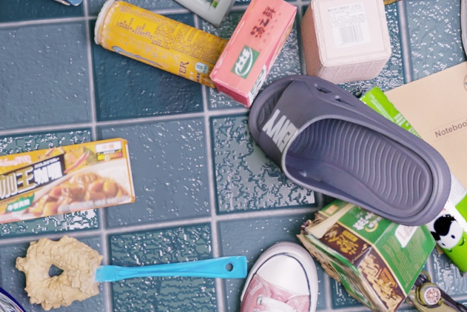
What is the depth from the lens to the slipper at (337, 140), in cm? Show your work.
Edges: (257, 95), (439, 213)
True span parallel to the image plane ≈ 22.7 cm
Apparent span = √((439 - 257)² + (213 - 95)²) = 217 px
Focal length ≈ 680 px
Depth = focal length · true span / apparent span = 680 · 22.7 / 217 = 71.1 cm
